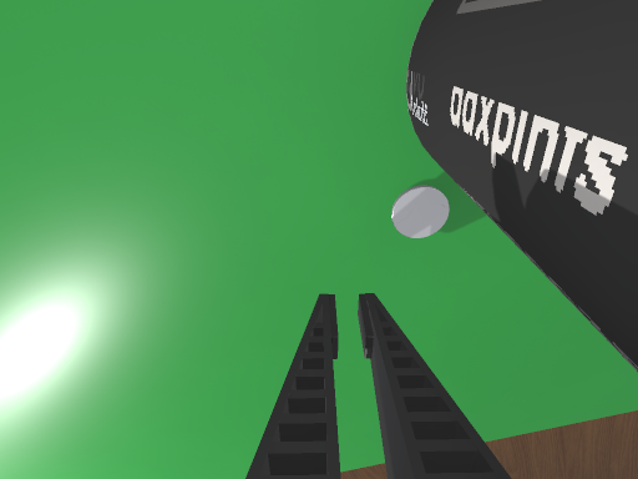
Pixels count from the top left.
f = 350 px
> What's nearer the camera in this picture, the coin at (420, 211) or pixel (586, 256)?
pixel (586, 256)
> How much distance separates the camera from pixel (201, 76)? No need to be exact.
Approximately 10 cm.
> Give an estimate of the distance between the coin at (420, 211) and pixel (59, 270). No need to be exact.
It's about 14 cm.
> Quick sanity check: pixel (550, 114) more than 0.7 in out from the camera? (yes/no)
Yes.
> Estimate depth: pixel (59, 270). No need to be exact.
Pixel (59, 270) sits about 14 cm away.
